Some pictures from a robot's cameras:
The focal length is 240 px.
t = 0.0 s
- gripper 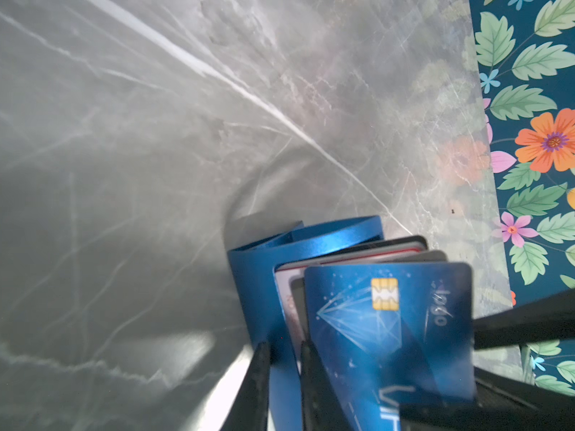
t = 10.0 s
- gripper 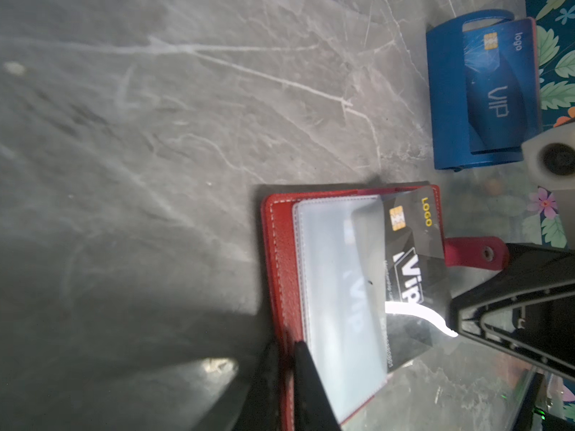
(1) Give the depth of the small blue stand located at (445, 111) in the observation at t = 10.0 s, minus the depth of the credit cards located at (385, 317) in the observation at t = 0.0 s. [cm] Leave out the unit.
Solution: 11.7
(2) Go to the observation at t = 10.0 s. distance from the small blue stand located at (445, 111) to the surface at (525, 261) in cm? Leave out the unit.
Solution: 11.7
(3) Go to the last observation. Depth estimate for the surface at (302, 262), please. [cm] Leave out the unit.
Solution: 9.6
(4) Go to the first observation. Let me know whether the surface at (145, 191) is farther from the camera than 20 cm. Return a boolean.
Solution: false
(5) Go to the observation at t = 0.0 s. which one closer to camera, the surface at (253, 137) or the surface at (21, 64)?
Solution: surface at (21, 64)
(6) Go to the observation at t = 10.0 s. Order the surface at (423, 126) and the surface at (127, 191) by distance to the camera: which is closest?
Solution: surface at (127, 191)
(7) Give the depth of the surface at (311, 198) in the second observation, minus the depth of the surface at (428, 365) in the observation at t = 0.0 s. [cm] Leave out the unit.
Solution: 2.6
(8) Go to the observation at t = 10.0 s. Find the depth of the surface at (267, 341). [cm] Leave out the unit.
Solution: 9.6
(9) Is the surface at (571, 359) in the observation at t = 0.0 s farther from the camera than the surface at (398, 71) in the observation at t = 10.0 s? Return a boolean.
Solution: true
